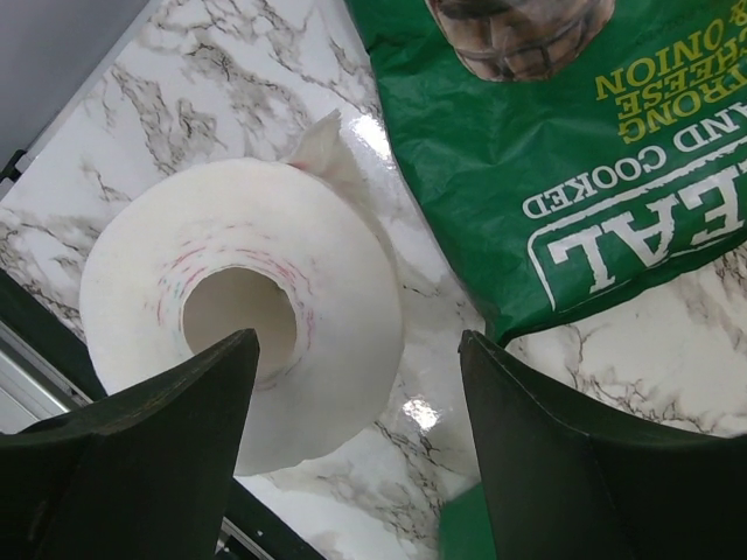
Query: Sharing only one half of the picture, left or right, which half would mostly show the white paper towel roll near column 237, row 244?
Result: left
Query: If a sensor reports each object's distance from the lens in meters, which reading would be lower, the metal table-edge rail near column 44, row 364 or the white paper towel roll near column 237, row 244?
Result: the white paper towel roll
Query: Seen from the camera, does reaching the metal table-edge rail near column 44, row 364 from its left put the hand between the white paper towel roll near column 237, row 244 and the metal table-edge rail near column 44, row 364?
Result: no
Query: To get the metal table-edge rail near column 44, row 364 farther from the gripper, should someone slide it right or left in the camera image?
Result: left
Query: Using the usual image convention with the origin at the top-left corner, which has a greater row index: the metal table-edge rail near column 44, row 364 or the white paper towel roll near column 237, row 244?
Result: the metal table-edge rail
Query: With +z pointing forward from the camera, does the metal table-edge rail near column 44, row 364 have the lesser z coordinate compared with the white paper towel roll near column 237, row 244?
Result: no
